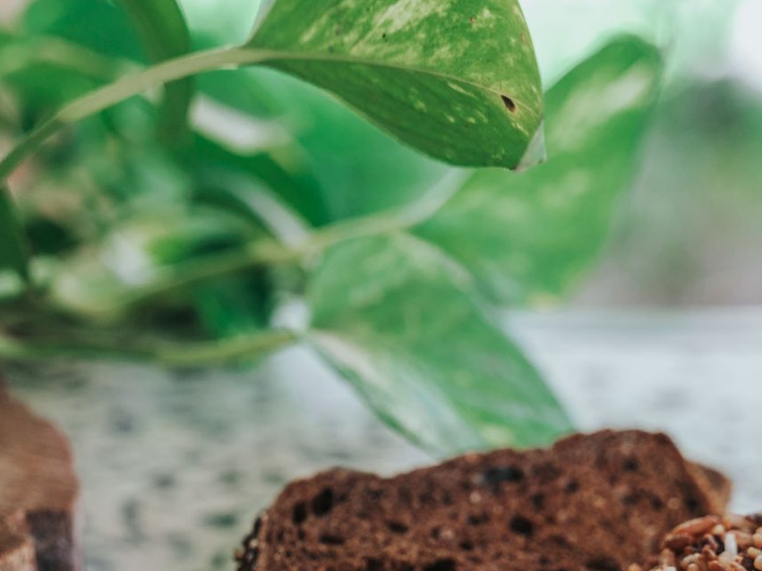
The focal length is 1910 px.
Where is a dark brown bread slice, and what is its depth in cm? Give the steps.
Pixel: (478, 531)
Edge pixels: (238, 565), (723, 497)
Size in the image = √((723 - 238)² + (565 - 497)²) = 490 px
Physical size ≈ 14.4 cm
Distance from the camera = focal length · physical size / size in the image = 1910 · 14.4 / 490 = 56.1 cm
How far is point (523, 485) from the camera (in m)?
0.584
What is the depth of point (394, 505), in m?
0.564
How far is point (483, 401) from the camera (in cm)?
66.5
